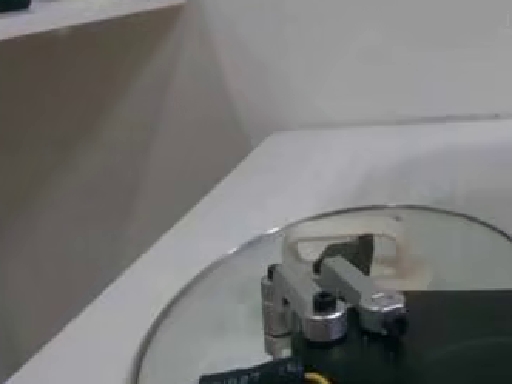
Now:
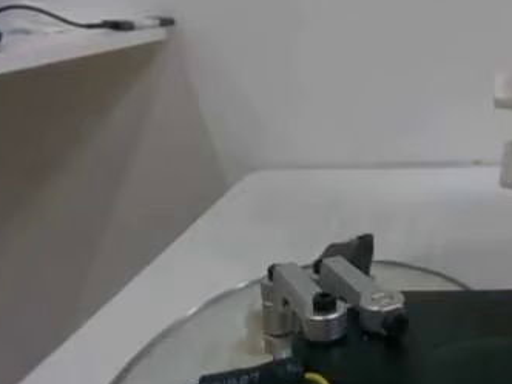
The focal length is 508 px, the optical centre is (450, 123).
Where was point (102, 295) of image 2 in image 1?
[138, 255]
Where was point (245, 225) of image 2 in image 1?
[272, 179]
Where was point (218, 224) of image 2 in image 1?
[246, 178]
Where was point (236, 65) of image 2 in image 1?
[255, 26]
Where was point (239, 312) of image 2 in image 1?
[272, 253]
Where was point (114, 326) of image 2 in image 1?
[156, 268]
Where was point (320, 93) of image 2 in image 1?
[338, 51]
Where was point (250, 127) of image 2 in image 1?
[271, 87]
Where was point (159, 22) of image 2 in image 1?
out of view
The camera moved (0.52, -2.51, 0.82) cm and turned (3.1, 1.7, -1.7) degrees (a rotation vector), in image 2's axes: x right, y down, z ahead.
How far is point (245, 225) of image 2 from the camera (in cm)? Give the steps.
Match in image 1: (272, 179)
Lens distortion: small
Without the rotation = (272, 179) rotated by (-3.1, -1.7, 1.7) degrees = (251, 202)
Shift in y = 202 − 225 = -23 px
Pixels from centre = 202 − 123 = 79 px
Depth = (focal length × move down − pixels from centre × move ahead) ÷ shift = (508 × (-2.51) − 79 × 0.82) ÷ (-23) = (-1275.08 − 64.78) ÷ (-23) = -1339.86 ÷ (-23) = 58.3 cm
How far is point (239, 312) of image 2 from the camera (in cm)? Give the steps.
Match in image 1: (272, 253)
Lens distortion: small
Without the rotation = (272, 253) rotated by (-3.1, -1.7, 1.7) degrees = (248, 279)
Shift in y = 279 − 312 = -33 px
Pixels from centre = 279 − 123 = 156 px
Depth = (focal length × move down − pixels from centre × move ahead) ÷ shift = (508 × (-2.51) − 156 × 0.82) ÷ (-33) = (-1275.08 − 127.92) ÷ (-33) = -1403 ÷ (-33) = 42.5 cm
